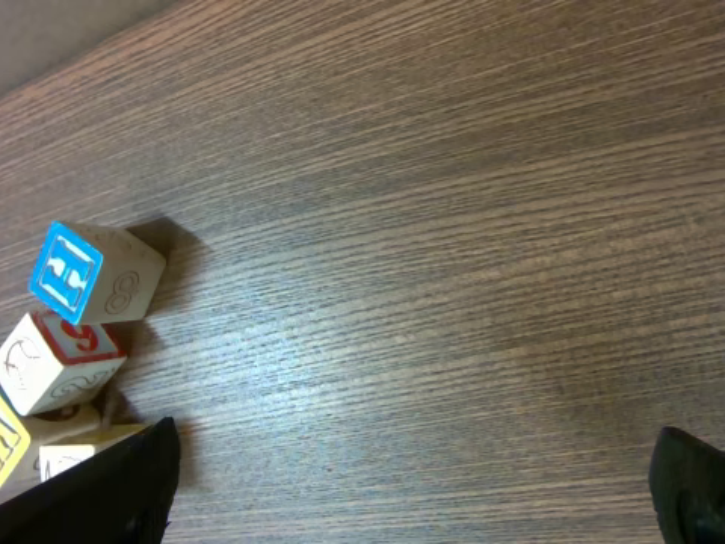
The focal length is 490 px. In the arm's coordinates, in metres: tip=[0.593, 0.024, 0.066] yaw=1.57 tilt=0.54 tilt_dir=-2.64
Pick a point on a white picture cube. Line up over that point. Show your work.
White picture cube: at (76, 448)
Spot straight below the gripper: (475, 384)
Error right in the picture ≈ -0.141 m
Error up in the picture ≈ -0.027 m
Picture right, in the arm's axes = (cos(yaw), sin(yaw)) = (cos(1.57), sin(1.57)) = (0.001, 1.000)
Picture up, in the arm's axes = (-sin(yaw), cos(yaw)) = (-1.000, 0.001)
Move = error right × picture right + error up × picture up = -0.141 × (0.001, 1.000) + (-0.027) × (-1.000, 0.001) = (0.027, -0.141) m
Goal = tip + move = (0.593, 0.024) + (0.027, -0.141) = (0.620, -0.117) m
Length of the move = √(0.027² + (-0.141)²) = 0.144 m
Lined up before the move (within 0.02 m)? 0.144 ≥ 0.02, so no
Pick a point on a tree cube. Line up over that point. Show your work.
Tree cube: at (98, 269)
Spot straight below the gripper: (475, 384)
Error right in the picture ≈ -0.133 m
Error up in the picture ≈ 0.038 m
Picture right, in the arm's axes = (cos(yaw), sin(yaw)) = (cos(1.57), sin(1.57)) = (0.001, 1.000)
Picture up, in the arm's axes = (-sin(yaw), cos(yaw)) = (-1.000, 0.001)
Move = error right × picture right + error up × picture up = -0.133 × (0.001, 1.000) + 0.038 × (-1.000, 0.001) = (-0.038, -0.133) m
Goal = tip + move = (0.593, 0.024) + (-0.038, -0.133) = (0.555, -0.109) m
Length of the move = √((-0.038)² + (-0.133)²) = 0.138 m
Lined up before the move (within 0.02 m)? 0.138 ≥ 0.02, so no
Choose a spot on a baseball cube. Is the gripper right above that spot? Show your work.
Baseball cube: at (5, 437)
Spot straight below the gripper: (475, 384)
Error right in the picture ≈ -0.178 m
Error up in the picture ≈ -0.027 m
Picture right, in the arm's axes = (cos(yaw), sin(yaw)) = (cos(1.57), sin(1.57)) = (0.001, 1.000)
Picture up, in the arm's axes = (-sin(yaw), cos(yaw)) = (-1.000, 0.001)
Move = error right × picture right + error up × picture up = -0.178 × (0.001, 1.000) + (-0.027) × (-1.000, 0.001) = (0.027, -0.178) m
Goal = tip + move = (0.593, 0.024) + (0.027, -0.178) = (0.620, -0.154) m
Length of the move = √(0.027² + (-0.178)²) = 0.180 m
Lined up (within 0.02 m)? 0.180 ≥ 0.02, so no
